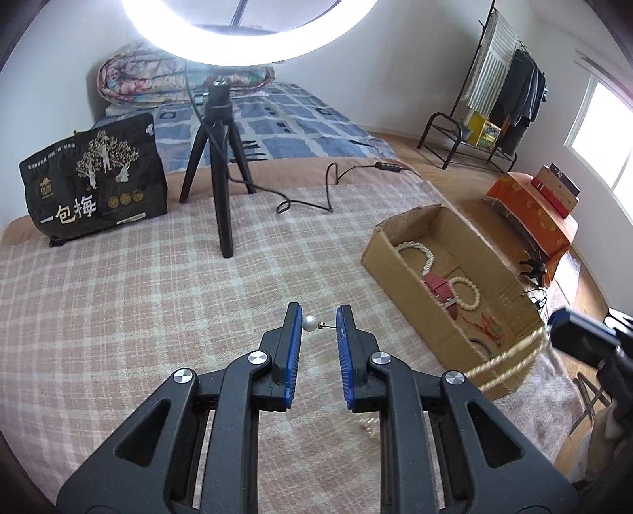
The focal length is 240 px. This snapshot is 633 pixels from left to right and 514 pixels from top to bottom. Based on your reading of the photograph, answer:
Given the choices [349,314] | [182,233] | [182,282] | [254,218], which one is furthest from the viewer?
[254,218]

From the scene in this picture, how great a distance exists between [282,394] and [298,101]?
3.526 feet

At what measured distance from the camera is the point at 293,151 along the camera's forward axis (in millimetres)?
529

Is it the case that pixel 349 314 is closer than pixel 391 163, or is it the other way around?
pixel 349 314

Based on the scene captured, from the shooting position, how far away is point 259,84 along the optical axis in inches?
31.73

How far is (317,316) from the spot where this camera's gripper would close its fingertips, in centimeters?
12.5

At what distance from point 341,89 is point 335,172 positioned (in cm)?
133.3

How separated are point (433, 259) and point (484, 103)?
1.983m

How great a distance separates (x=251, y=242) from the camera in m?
0.301

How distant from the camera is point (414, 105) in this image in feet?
5.485

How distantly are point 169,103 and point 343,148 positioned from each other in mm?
696

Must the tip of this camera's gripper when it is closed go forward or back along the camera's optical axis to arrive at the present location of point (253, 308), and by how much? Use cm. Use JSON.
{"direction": "forward", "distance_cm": 11.1}

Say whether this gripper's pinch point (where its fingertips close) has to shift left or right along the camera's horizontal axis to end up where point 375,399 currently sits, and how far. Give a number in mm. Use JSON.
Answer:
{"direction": "right", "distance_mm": 19}

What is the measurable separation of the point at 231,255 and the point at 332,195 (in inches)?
8.06

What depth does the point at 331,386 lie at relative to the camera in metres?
0.202

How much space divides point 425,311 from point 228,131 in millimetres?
292

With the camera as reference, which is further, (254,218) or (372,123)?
(372,123)

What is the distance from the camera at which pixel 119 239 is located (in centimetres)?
25.1

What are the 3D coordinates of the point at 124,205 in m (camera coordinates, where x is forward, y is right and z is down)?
(0.248, -0.258, -0.059)

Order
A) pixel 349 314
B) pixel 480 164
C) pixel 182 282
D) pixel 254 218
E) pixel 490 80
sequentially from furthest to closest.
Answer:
pixel 480 164
pixel 490 80
pixel 254 218
pixel 182 282
pixel 349 314

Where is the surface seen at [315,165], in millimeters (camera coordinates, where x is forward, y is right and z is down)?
(468, -3, -167)

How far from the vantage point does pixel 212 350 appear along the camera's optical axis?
19.9 centimetres

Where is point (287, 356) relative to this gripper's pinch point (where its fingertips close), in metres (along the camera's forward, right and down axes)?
(-0.050, -0.010, 0.003)

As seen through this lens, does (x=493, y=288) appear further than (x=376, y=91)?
No

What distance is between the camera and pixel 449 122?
1.628 metres

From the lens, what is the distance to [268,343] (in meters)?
0.089

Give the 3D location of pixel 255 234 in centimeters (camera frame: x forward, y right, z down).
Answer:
(31.1, -8.0, -2.0)
